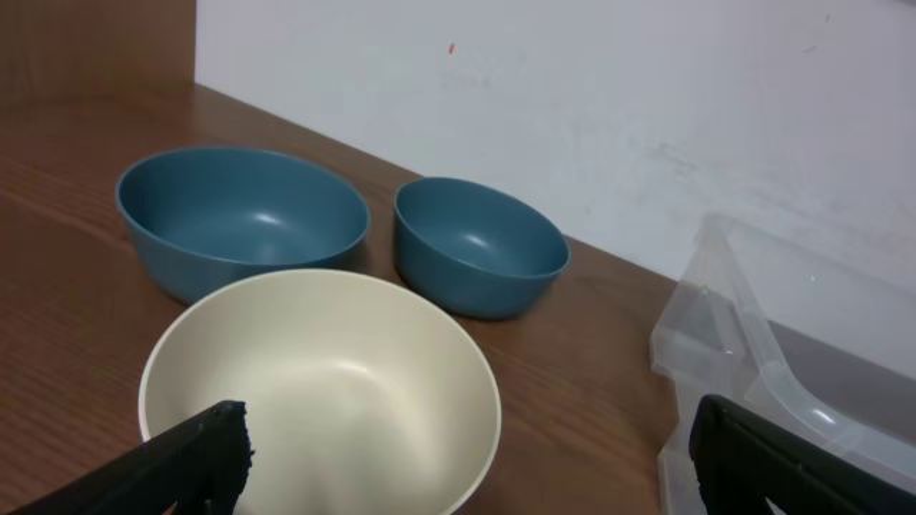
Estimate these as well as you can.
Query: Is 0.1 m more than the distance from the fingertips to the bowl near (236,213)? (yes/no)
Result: No.
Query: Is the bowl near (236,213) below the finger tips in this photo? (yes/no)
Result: No.
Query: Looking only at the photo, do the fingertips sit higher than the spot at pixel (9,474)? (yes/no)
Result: Yes.
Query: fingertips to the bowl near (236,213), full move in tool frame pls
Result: Left by 0.195 m, down by 0.070 m and forward by 0.306 m.
